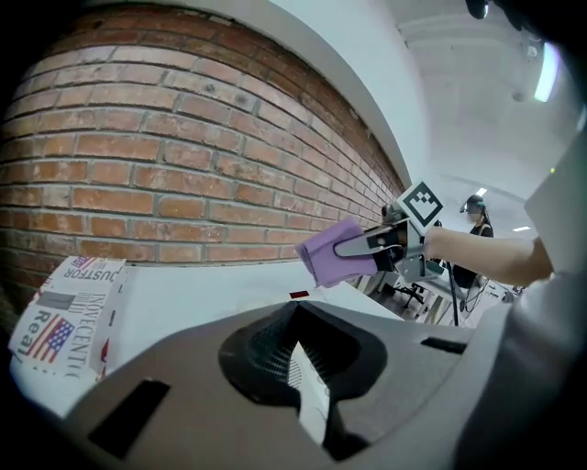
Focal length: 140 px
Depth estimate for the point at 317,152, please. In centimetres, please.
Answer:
45.4 centimetres
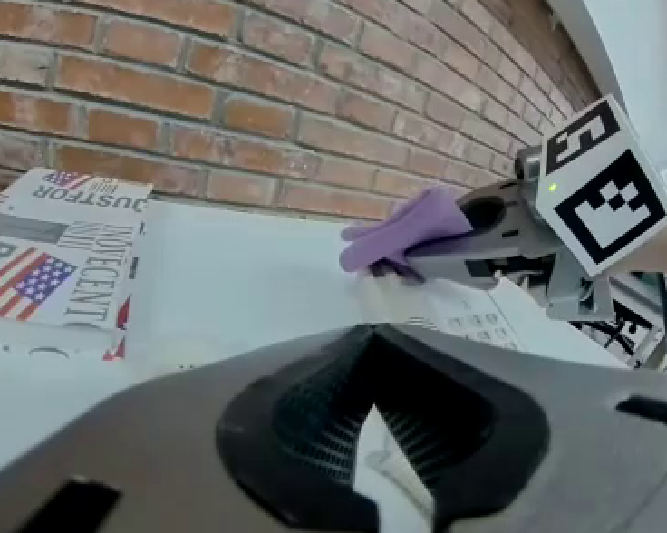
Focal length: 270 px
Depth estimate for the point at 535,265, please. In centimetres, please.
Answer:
16.8 centimetres
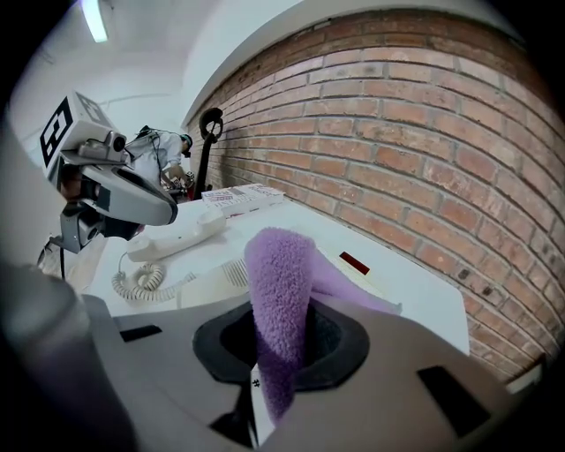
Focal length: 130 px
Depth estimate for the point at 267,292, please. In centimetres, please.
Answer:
6.5 centimetres
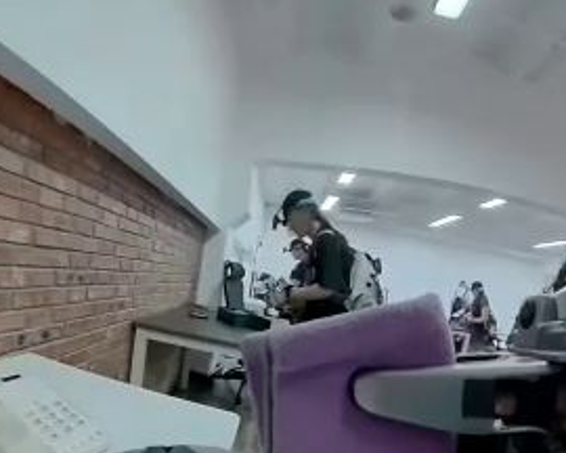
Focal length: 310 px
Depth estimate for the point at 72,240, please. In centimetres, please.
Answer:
85.7 centimetres
